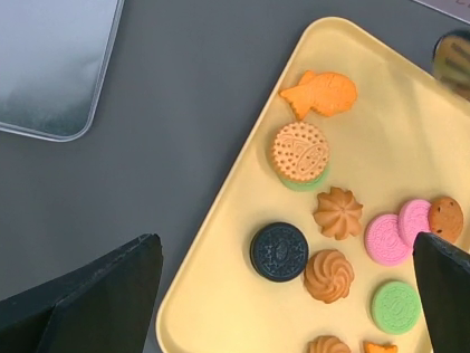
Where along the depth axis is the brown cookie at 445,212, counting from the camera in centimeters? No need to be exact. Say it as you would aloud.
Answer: thirty-eight centimetres
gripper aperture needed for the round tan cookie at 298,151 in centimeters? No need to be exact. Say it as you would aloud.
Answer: five centimetres
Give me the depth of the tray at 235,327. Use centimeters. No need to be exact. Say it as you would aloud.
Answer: thirty-three centimetres
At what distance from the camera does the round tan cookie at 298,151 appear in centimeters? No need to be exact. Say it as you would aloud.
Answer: thirty-four centimetres
